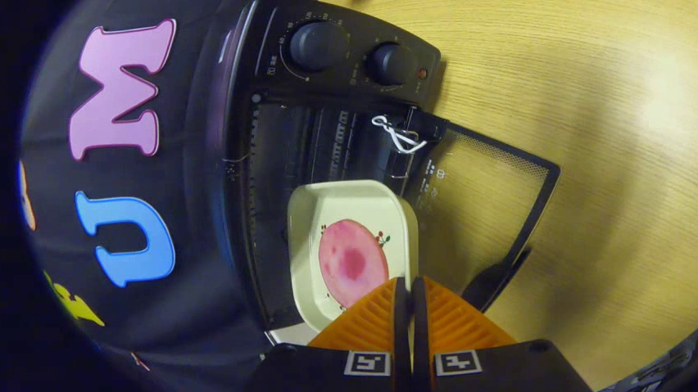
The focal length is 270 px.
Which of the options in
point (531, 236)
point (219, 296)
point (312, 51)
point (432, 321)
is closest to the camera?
point (432, 321)

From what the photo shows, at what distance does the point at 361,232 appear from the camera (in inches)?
7.47

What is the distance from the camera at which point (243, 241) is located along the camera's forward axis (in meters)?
0.20

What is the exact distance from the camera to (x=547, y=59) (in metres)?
0.15

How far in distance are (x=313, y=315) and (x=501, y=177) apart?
22.2 centimetres

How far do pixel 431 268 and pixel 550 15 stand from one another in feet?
1.08

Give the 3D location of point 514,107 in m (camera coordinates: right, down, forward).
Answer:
(0.137, -0.086, 0.183)

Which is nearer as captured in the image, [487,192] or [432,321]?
[432,321]

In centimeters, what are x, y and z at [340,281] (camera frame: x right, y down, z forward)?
(-1.0, 7.9, 20.8)

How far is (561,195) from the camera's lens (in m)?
0.17

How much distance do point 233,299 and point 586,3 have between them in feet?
3.58

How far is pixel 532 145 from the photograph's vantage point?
178 mm

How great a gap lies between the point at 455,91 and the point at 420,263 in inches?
8.88

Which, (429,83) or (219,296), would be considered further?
(219,296)

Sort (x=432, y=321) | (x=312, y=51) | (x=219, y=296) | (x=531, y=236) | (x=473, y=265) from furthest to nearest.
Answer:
(x=219, y=296), (x=473, y=265), (x=531, y=236), (x=312, y=51), (x=432, y=321)

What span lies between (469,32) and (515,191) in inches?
7.30

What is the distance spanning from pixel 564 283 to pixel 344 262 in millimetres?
192

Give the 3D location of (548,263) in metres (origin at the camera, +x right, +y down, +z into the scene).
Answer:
(0.168, 0.074, 0.180)

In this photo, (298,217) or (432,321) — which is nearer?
(432,321)

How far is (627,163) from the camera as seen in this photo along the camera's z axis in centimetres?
11.3

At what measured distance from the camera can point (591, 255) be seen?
0.15 m

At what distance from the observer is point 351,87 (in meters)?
0.18

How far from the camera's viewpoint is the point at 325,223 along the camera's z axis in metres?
0.23
